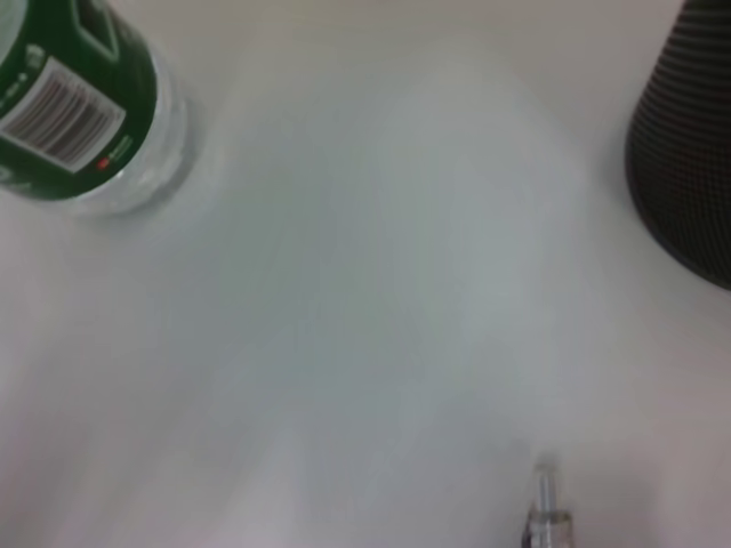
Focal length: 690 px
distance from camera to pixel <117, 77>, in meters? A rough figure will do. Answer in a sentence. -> Along the camera's viewing axis, pixel <117, 77> is 0.17 m out.
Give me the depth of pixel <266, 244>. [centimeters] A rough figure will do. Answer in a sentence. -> Pixel <266, 244> appears at a camera distance of 21 cm.
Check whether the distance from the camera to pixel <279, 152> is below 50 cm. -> yes
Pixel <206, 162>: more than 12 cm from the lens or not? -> yes
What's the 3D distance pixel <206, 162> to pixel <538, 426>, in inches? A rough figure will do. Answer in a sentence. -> distance from pixel <206, 162> to pixel <538, 426> is roughly 5 in
